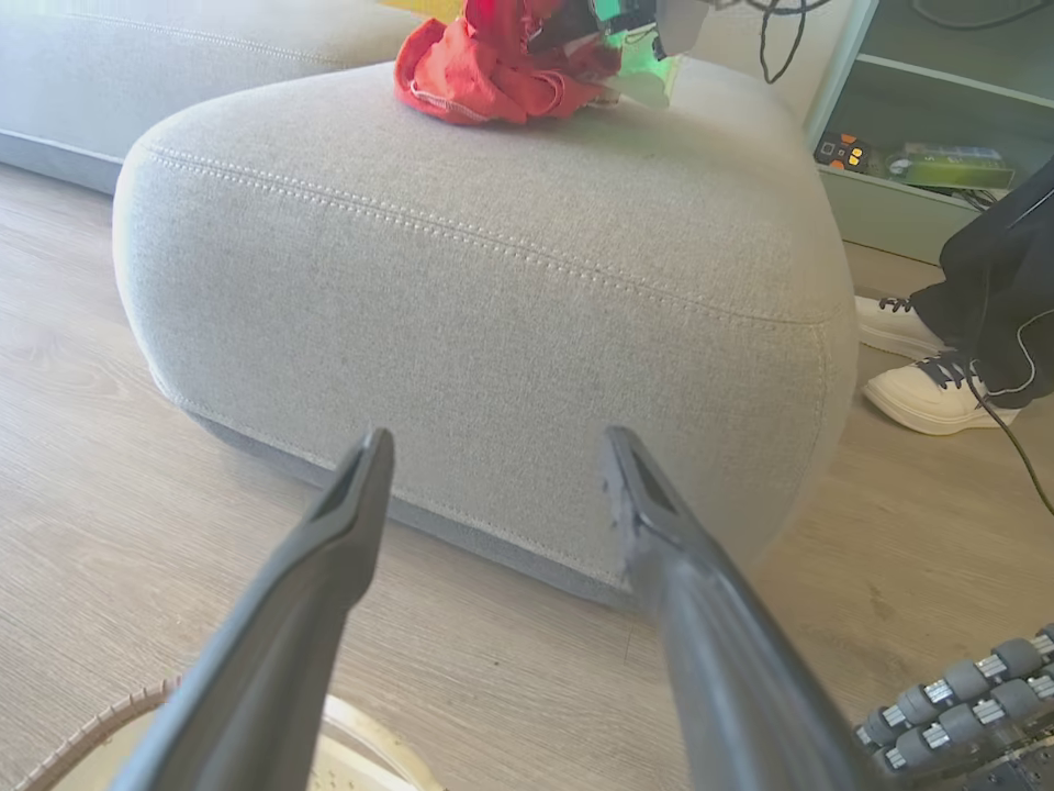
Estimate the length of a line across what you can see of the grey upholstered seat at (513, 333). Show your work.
Real size ≈ 55.4 cm
Endpoints: (134, 333), (856, 333)
Size in the image = 856 - 134 = 722 px
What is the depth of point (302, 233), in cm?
35.3
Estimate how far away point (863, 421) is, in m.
0.815
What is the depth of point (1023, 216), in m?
0.712
